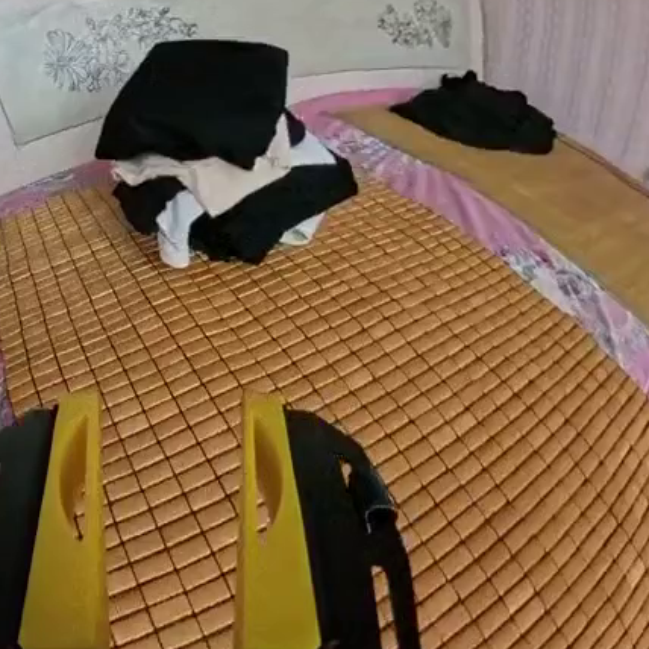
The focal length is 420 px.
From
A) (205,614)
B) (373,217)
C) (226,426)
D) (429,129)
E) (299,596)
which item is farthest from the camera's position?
(429,129)

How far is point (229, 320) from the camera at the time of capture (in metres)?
0.470

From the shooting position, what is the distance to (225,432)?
36.5 centimetres

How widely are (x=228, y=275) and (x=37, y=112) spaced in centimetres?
71.4

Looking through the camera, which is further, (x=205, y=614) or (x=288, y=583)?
(x=205, y=614)

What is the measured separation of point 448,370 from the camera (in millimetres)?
451

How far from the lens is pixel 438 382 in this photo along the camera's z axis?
0.438 metres

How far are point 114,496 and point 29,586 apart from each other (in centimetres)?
30.2

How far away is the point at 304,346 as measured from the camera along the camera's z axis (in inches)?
17.67

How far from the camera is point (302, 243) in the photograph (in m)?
0.585

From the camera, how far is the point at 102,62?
80.3 centimetres

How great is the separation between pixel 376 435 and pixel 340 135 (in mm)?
755

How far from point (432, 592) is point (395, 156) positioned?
786mm

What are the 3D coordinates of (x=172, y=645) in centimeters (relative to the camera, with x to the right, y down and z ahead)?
(-9.1, 22.4, 22.8)

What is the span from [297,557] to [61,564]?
1.67 inches

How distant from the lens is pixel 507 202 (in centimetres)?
77.7

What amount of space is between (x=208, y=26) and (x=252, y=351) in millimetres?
917

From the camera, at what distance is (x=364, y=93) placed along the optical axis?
3.865 feet

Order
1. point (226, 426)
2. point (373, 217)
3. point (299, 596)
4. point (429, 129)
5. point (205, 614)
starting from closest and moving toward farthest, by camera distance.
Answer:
point (299, 596), point (205, 614), point (226, 426), point (373, 217), point (429, 129)

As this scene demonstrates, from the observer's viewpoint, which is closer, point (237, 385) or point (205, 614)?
point (205, 614)

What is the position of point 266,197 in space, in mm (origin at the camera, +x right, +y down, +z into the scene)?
(-70, -167, 554)

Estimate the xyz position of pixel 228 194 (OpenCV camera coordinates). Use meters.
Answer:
(-0.115, -0.169, 0.531)

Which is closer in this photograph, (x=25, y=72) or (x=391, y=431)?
(x=391, y=431)
